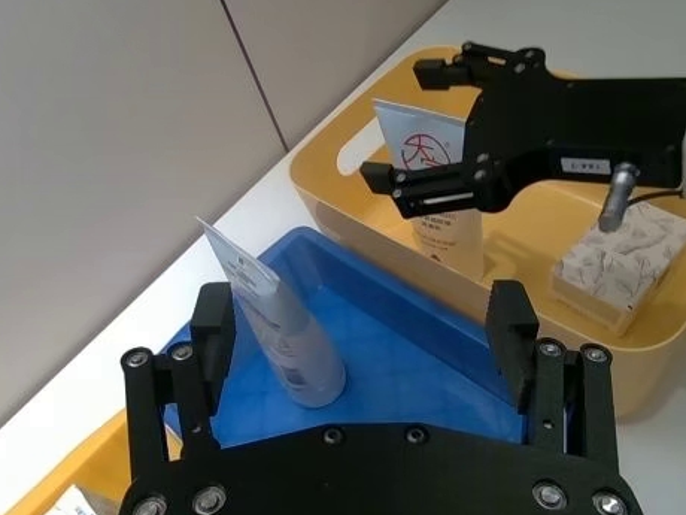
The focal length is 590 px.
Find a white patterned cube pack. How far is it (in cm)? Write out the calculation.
Pixel: (622, 264)
Edge pixels: (579, 310), (658, 209)
Size in the image = √((658 - 579)² + (310 - 209)²) = 128 px
Physical size ≈ 10.0 cm
Depth = focal length × physical size / size in the image = 590 × 10.0 / 128 = 46.1 cm
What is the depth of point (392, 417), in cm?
42.8
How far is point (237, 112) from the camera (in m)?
0.610
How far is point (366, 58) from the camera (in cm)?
74.6
